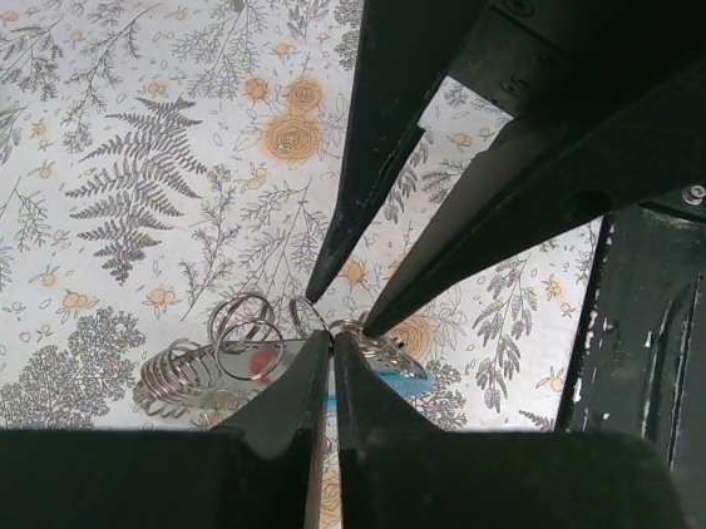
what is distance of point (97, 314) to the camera 320 millimetres
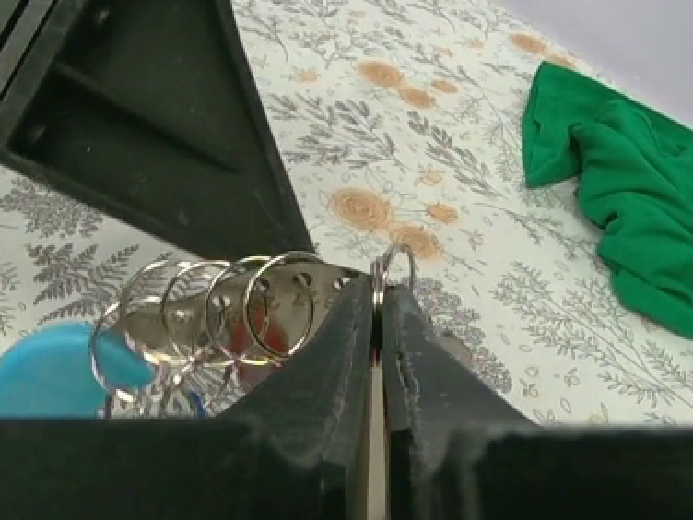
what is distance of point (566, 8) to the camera 719 millimetres
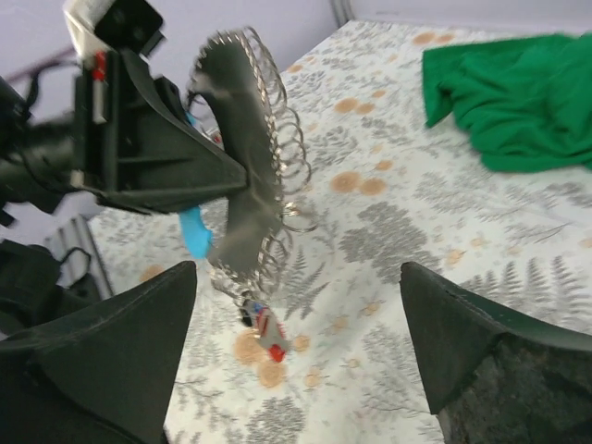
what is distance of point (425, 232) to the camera 381 millimetres
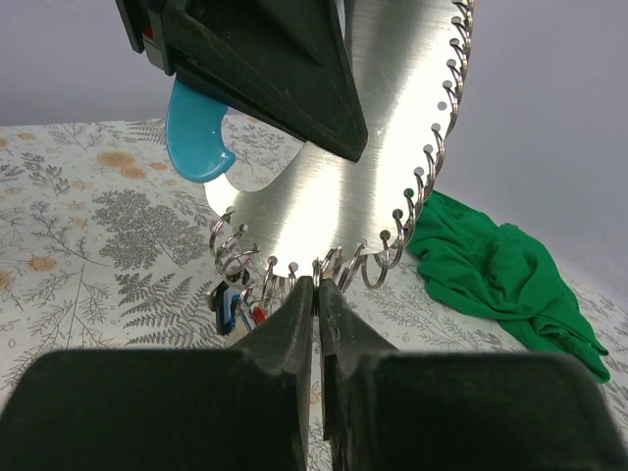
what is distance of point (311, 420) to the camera 295 millimetres
